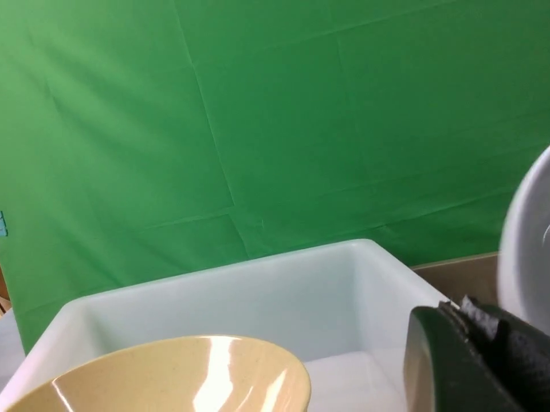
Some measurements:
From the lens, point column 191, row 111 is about 26.9 inches away.
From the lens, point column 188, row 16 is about 26.0 inches away.
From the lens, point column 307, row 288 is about 26.9 inches away.
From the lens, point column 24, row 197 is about 27.8 inches away.
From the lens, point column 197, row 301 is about 26.8 inches away.
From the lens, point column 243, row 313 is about 27.0 inches away.
